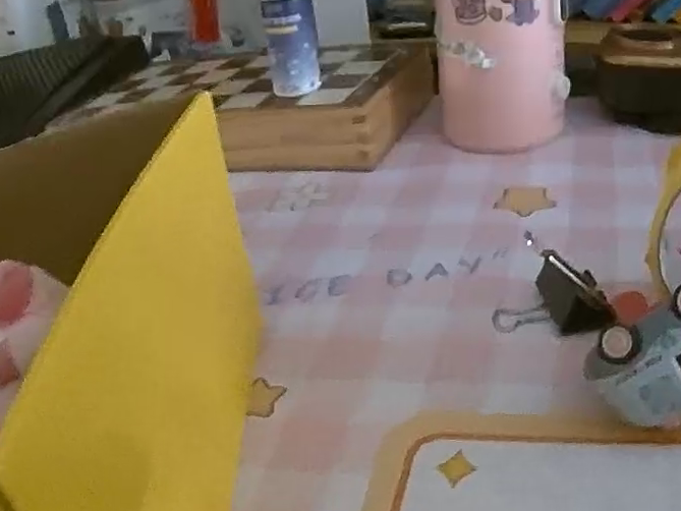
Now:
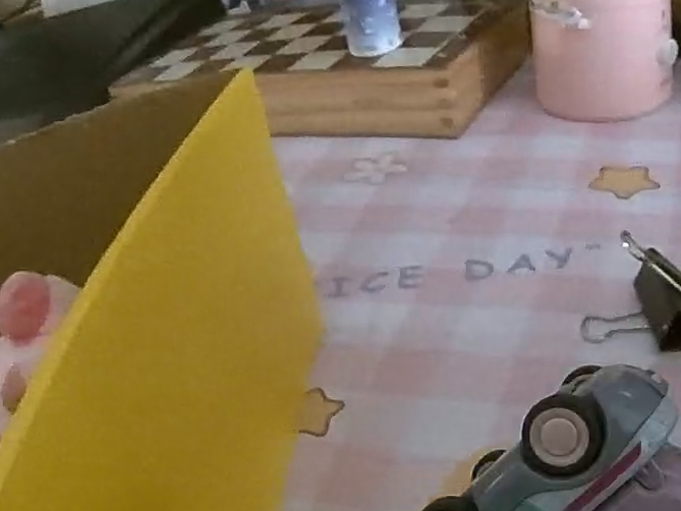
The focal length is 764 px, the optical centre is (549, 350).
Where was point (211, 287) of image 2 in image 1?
[183, 269]
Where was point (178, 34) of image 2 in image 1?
[108, 78]
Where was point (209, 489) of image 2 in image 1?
[184, 438]
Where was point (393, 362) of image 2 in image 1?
[328, 354]
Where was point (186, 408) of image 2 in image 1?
[167, 365]
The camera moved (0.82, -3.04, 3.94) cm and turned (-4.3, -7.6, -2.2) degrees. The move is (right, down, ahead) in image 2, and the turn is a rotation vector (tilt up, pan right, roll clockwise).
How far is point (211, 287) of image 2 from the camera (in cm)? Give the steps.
Same point in image 1: (183, 269)
Lens distortion: too large to triangulate
Estimated depth ≈ 20.0 cm
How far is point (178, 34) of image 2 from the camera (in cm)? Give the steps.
Same point in image 1: (108, 78)
Lens distortion: too large to triangulate
Estimated depth ≈ 54.5 cm
